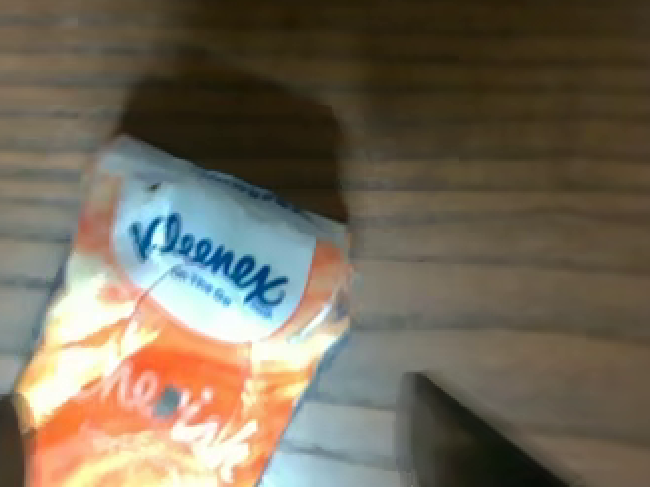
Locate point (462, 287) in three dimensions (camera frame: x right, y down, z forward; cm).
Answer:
(2.8, 0.9, 14.7)

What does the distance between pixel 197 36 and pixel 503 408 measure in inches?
4.18

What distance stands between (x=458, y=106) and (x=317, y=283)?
0.171 feet

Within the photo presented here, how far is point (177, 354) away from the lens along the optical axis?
0.11 meters

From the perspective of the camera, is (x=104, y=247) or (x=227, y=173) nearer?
(x=104, y=247)

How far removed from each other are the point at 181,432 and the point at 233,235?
0.04 metres

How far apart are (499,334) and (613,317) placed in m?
0.02

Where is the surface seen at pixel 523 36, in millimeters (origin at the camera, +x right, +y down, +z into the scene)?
(38, -41, 133)

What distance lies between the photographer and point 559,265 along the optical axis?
148mm

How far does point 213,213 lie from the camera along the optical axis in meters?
0.10

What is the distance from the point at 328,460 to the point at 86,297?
0.253 ft

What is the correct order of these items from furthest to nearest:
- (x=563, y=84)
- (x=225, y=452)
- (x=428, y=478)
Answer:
(x=563, y=84)
(x=225, y=452)
(x=428, y=478)

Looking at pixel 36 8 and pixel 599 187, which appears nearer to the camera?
pixel 36 8

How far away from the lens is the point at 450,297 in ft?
0.48

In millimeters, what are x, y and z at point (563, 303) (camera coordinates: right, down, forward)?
(50, 12, 151)

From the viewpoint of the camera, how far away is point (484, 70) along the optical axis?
5.28 inches

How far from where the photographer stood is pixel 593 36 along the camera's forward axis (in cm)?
13.4

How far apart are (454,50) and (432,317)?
2.23 inches

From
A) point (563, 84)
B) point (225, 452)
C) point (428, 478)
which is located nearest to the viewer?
point (428, 478)

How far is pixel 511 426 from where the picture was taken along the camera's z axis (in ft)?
0.52

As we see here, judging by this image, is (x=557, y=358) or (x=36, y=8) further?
(x=557, y=358)

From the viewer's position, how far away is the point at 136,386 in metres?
0.11

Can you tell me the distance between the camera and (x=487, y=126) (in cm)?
13.8
